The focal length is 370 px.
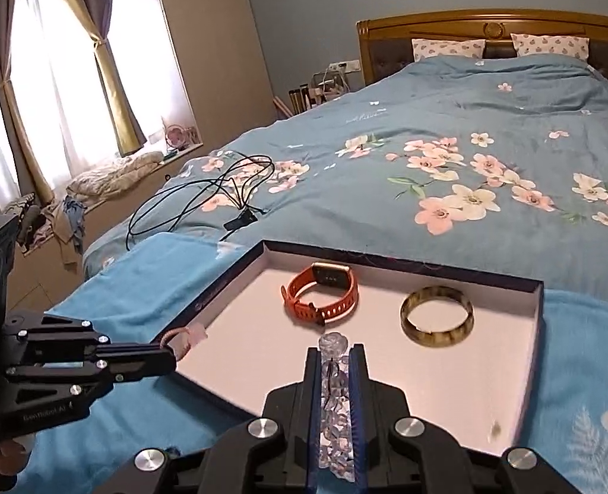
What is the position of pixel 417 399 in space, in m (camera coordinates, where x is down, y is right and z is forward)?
(0.105, 0.077, 0.227)

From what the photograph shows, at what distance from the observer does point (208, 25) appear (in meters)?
2.29

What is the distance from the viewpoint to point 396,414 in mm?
84

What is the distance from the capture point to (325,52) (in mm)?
2439

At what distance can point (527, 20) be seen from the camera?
4.708 feet

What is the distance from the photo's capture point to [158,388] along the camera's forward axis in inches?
11.61

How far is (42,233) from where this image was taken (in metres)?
1.72

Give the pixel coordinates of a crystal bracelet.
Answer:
(336, 393)

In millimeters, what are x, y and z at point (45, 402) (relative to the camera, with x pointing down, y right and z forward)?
(76, -135, 140)

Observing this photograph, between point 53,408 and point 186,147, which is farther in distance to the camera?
point 186,147

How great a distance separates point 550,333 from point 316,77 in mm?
2676

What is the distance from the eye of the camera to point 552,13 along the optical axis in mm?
1326

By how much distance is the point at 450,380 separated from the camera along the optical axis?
0.763 ft

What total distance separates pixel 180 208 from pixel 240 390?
2.438 ft

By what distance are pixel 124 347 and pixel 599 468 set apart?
0.31 m

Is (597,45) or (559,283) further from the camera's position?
(597,45)

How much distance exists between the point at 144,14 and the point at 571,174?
2770mm

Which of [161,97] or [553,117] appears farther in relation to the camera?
[161,97]
